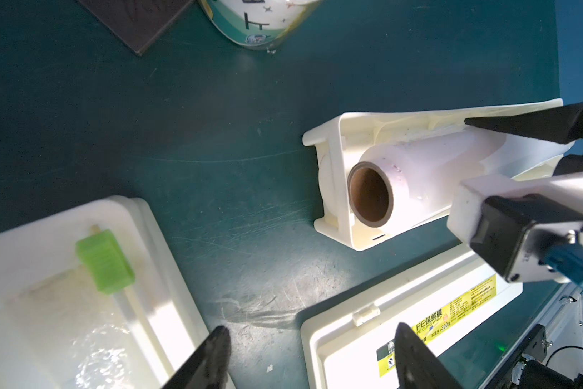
**Say the depth of the green slider.**
Roughly 0.092 metres.

**The green slider length?**
Roughly 0.023 metres.

